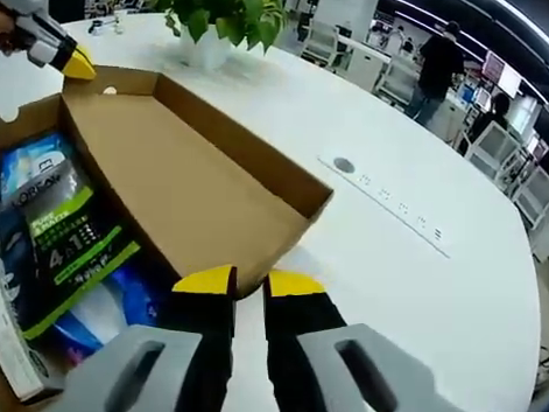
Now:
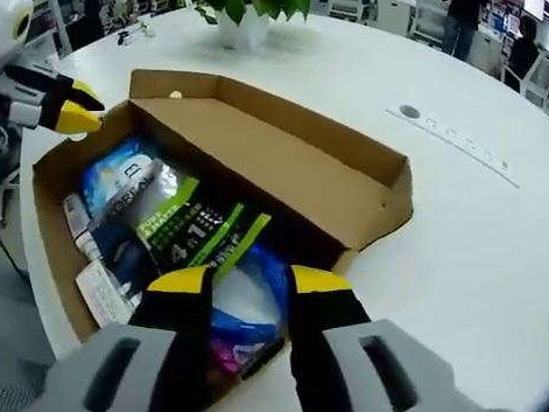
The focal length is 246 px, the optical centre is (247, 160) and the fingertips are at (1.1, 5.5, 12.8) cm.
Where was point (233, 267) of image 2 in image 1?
[101, 285]
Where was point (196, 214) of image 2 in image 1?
[80, 225]
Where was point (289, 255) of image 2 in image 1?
[158, 283]
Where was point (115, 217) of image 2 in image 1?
[18, 207]
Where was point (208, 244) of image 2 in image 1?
[81, 257]
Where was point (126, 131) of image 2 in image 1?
[51, 124]
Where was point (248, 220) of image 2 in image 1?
[121, 244]
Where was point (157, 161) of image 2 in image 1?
[68, 162]
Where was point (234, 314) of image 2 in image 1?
[92, 330]
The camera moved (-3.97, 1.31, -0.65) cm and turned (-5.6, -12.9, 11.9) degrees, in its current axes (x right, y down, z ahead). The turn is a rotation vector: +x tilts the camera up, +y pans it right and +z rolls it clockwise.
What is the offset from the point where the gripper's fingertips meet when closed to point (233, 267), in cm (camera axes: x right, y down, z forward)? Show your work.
Match in image 1: (101, 285)
Lens distortion: too large to triangulate
Estimated depth ≈ 16.9 cm
Right of the camera ≈ -1.0 cm
Down from the camera ≈ 7.8 cm
Offset = (right, down, depth) − fingertips = (-1.0, 7.8, 16.9) − (1.1, 5.5, 12.8) = (-2.1, 2.3, 4.1) cm
Between the fingers? no
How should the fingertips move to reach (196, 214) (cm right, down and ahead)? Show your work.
Match in image 1: (80, 225)
Lens distortion: too large to triangulate
Estimated depth ≈ 19.1 cm
Right of the camera ≈ -4.1 cm
Down from the camera ≈ 4.3 cm
Offset = (right, down, depth) − fingertips = (-4.1, 4.3, 19.1) − (1.1, 5.5, 12.8) = (-5.2, -1.2, 6.3) cm
Between the fingers? no
